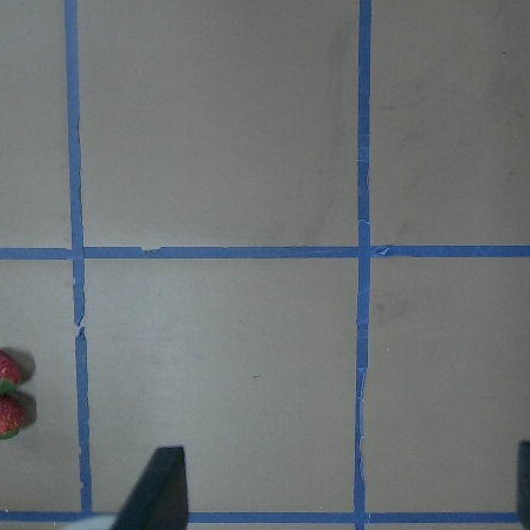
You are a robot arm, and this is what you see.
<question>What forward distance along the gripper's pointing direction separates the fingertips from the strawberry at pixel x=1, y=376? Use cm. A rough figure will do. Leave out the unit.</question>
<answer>28</answer>
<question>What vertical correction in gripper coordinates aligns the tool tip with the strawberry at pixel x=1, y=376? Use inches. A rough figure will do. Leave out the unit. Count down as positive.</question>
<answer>3</answer>
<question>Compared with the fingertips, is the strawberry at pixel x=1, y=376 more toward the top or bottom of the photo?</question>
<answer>top</answer>
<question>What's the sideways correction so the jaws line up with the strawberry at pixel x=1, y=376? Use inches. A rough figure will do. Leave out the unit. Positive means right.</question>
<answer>-11</answer>
